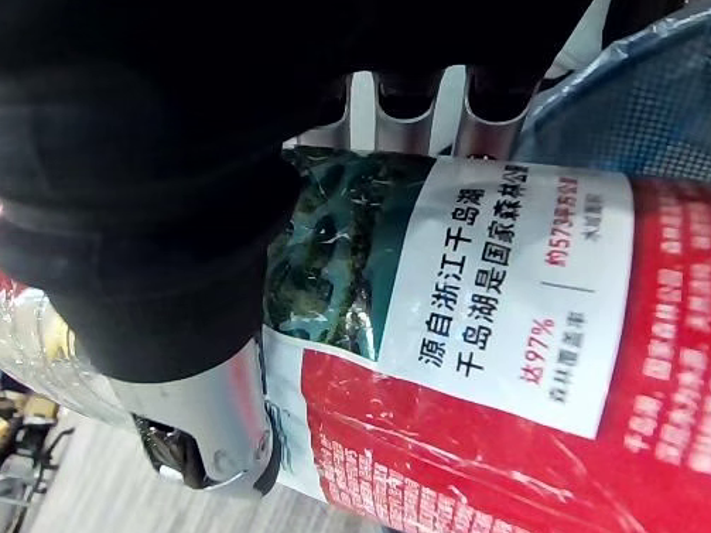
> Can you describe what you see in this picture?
A black and silver gripper is up close against a shiny plastic item with a red, white and green label printed in Chinese, with a blue mesh-like object behind it.
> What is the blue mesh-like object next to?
The item with the red label
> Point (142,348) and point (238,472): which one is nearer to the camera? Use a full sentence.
Of point (238,472) and point (142,348), the one nearer the lens is point (142,348).
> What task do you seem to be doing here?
I seem to be gripping or handling a large item with a red printed label.
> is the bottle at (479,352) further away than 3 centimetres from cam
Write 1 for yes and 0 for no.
1
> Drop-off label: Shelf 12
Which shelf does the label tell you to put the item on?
Shelf 12
